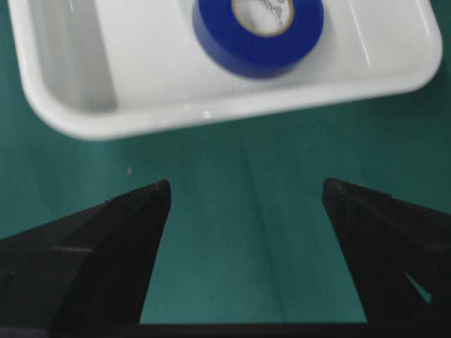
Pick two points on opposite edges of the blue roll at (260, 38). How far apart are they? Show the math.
Physical span ≈ 7.0 cm
Edges: (197, 38), (318, 38)
Span in the image = 318 - 197 = 121 px
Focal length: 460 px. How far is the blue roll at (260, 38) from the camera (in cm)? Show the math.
Distance from the camera = focal length · physical span / span in the image = 460 · 7.0 / 121 = 26.6 cm
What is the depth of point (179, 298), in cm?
23.6
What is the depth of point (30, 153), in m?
0.235
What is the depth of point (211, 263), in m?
0.244
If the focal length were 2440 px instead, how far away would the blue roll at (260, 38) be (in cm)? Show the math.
Distance from the camera = focal length · physical span / span in the image = 2440 · 7.0 / 121 = 141.2 cm
